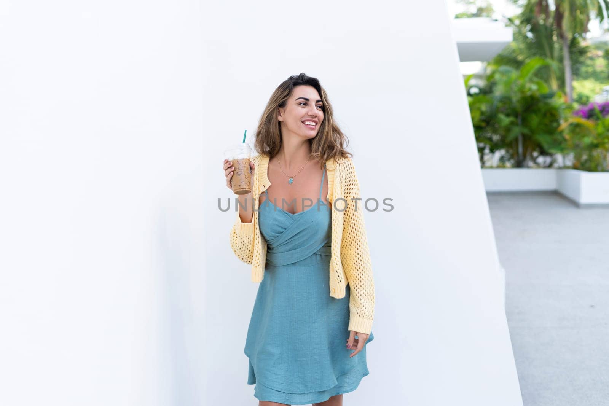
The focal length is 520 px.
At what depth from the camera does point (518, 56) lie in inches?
656

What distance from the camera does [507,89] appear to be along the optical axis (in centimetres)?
1000

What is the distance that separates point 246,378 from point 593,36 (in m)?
19.0

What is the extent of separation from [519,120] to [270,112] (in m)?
9.01

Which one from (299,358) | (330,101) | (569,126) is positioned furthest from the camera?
(569,126)

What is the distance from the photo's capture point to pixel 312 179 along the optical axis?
199 cm

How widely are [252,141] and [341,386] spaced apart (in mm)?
1246

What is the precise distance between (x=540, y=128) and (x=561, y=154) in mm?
617

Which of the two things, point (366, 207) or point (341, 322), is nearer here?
point (341, 322)

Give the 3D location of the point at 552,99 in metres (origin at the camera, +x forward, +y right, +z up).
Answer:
(10.03, 4.77, 1.99)

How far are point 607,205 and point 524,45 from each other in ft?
31.8

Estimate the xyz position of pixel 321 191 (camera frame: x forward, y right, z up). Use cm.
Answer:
(197, 7, 4)

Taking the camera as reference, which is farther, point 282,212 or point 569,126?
point 569,126

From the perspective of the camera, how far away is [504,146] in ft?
33.8

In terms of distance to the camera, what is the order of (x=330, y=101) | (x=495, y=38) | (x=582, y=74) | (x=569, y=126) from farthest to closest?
(x=582, y=74) > (x=569, y=126) > (x=495, y=38) > (x=330, y=101)

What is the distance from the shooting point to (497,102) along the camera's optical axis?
10.0 metres

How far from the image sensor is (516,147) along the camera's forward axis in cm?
1033

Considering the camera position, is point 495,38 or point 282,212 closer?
point 282,212

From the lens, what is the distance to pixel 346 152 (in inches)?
81.0

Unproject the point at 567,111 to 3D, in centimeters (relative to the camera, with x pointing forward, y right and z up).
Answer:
(998, 502, 174)

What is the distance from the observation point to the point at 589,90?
19672 mm

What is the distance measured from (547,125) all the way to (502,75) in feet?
5.42

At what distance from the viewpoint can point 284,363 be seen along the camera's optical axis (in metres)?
1.92
